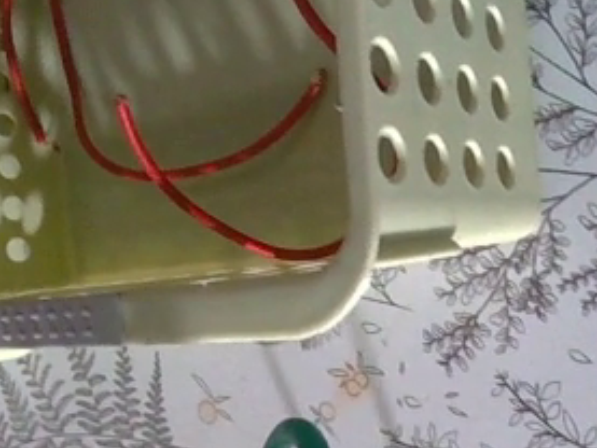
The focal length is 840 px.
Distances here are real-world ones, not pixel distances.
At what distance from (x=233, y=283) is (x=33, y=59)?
0.204 metres

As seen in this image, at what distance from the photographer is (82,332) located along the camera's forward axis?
17.8 centimetres

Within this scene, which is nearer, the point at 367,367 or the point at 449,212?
the point at 449,212

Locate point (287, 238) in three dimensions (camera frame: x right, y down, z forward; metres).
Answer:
(-0.003, 0.005, 0.249)

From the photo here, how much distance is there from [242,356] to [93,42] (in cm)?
12.4

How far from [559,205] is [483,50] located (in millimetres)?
44

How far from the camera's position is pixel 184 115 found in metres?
0.276

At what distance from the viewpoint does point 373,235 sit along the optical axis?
13.0 cm

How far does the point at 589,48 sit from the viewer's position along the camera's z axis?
0.191 metres

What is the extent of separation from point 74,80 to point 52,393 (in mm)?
122

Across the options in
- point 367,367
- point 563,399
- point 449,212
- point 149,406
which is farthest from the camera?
point 149,406

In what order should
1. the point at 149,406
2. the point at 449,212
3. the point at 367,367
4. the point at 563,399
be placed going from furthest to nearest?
the point at 149,406 → the point at 367,367 → the point at 563,399 → the point at 449,212

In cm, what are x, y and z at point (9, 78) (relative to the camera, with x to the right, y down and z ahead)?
(-10.2, -5.1, 31.3)

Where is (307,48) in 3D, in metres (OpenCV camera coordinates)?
(0.003, -0.048, 0.242)

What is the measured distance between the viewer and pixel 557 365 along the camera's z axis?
196 mm

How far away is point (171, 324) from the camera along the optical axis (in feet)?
0.528

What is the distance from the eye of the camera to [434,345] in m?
0.219

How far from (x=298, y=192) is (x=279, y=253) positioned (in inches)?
0.89

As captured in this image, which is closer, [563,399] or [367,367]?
[563,399]

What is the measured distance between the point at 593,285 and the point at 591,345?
0.014 metres

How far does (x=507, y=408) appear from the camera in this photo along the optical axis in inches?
8.05

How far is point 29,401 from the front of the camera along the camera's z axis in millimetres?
350
